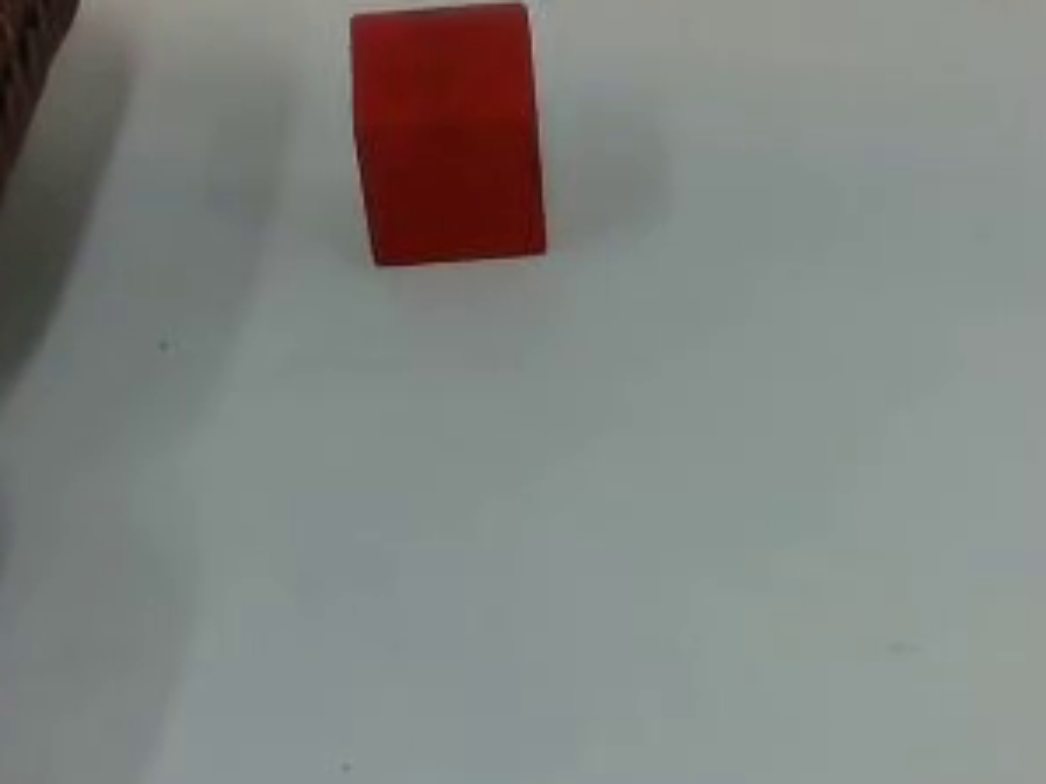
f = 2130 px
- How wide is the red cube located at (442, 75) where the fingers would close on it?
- 1.8 in
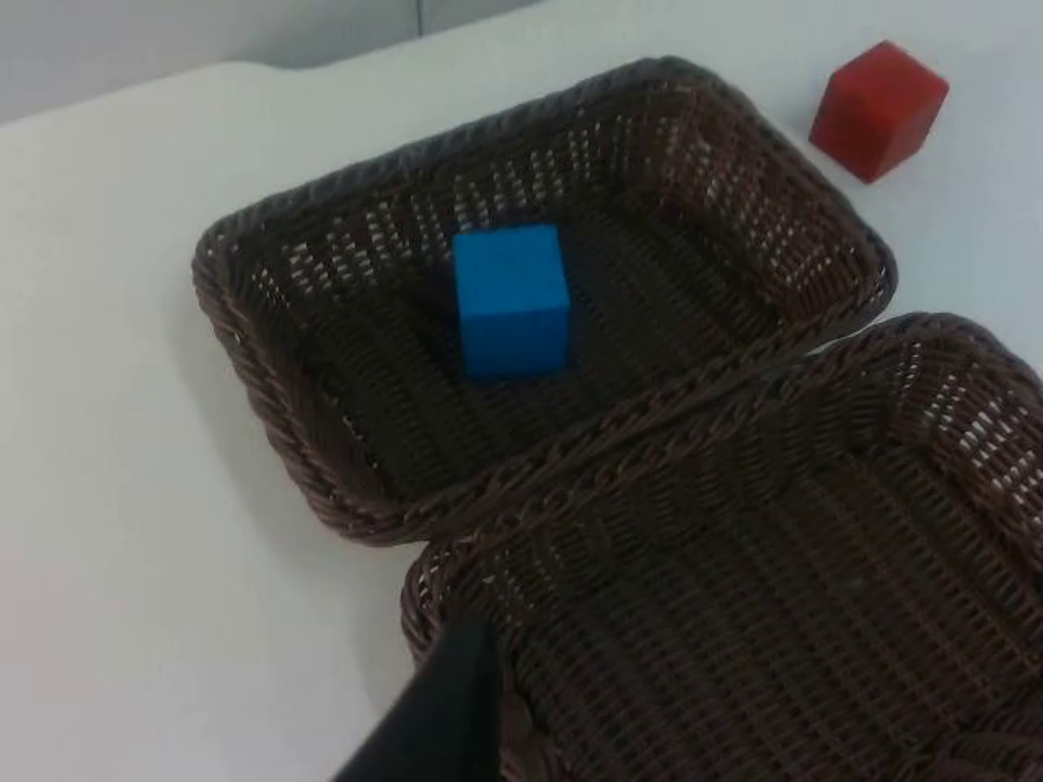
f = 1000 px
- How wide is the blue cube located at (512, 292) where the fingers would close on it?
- 1.9 in
